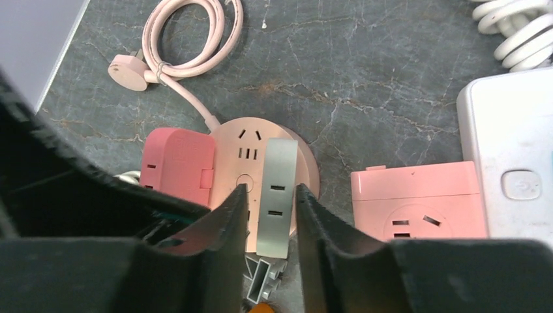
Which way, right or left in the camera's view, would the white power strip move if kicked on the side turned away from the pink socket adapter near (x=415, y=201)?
Left.
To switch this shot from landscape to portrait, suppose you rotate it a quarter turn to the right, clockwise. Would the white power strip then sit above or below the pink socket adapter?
Below.
